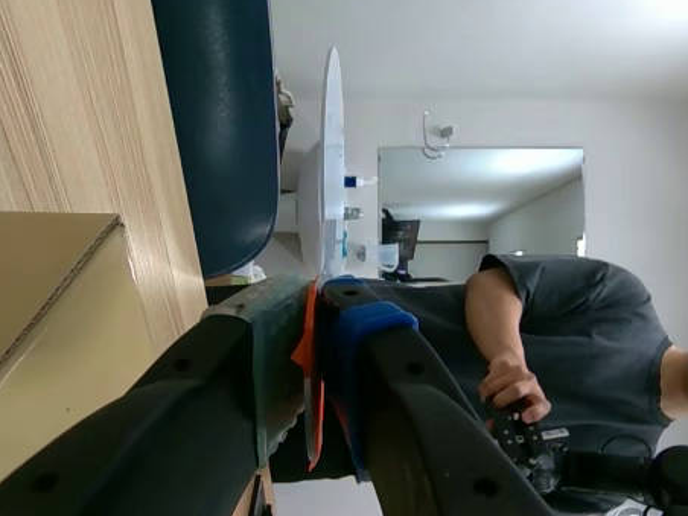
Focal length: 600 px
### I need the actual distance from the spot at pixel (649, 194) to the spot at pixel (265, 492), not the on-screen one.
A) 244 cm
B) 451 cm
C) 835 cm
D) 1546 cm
A)

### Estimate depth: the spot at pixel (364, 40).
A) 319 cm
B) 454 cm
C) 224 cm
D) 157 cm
C)

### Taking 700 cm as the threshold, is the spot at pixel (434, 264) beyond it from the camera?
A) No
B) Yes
A)

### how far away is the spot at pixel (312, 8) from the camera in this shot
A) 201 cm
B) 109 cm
A)

